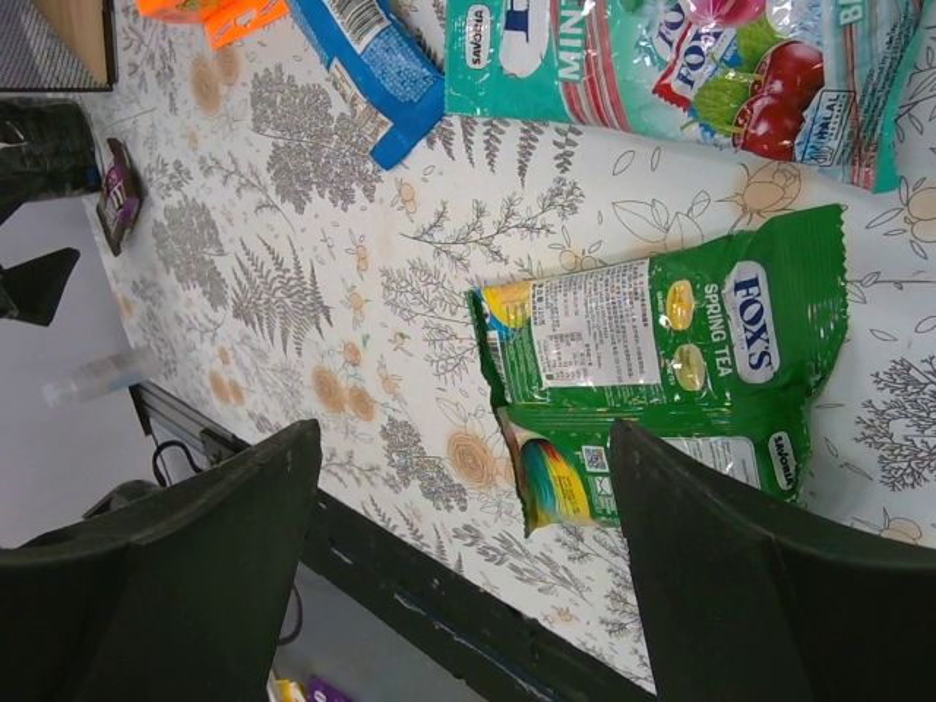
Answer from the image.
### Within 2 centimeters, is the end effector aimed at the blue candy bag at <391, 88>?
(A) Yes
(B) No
(B)

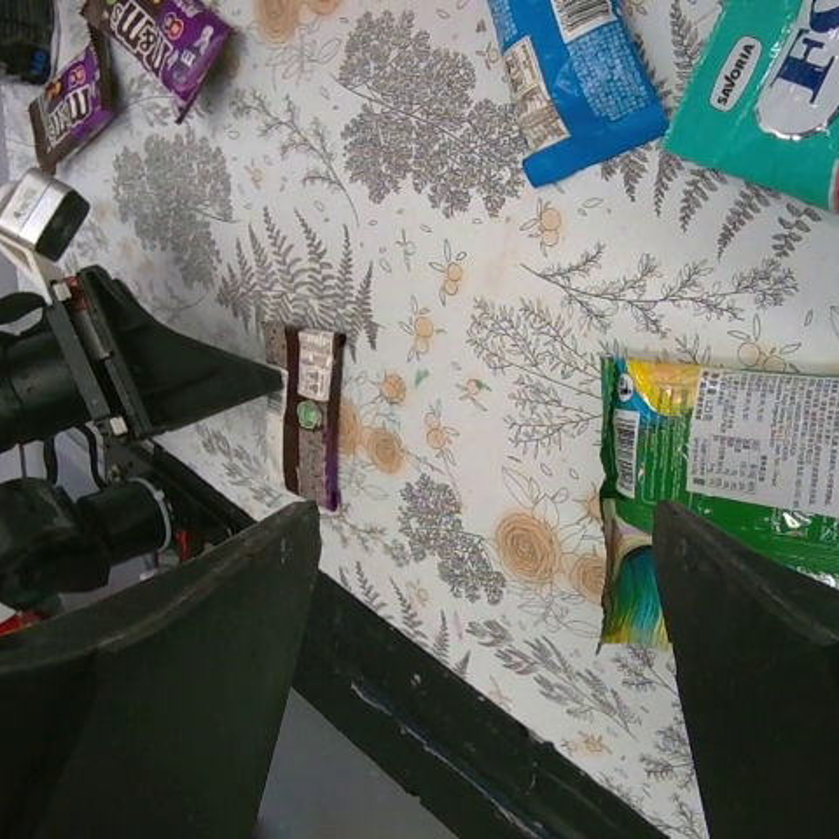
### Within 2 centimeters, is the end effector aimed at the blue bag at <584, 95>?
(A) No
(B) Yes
(A)

